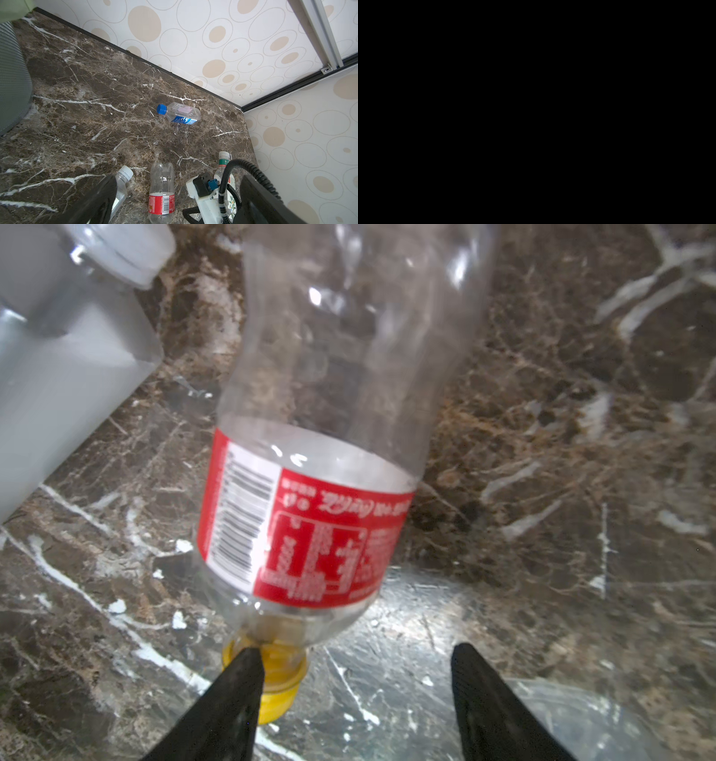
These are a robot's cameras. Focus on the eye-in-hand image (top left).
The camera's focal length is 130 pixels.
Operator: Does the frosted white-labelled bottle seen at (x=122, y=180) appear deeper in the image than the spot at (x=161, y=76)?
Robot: no
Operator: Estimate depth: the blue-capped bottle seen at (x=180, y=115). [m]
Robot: 0.410 m
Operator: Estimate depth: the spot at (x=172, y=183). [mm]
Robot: 318 mm
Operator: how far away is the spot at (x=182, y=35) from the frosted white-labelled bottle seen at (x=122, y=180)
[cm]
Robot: 44.8 cm
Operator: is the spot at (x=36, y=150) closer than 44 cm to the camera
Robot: yes
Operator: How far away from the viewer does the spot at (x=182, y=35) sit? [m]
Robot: 0.444 m
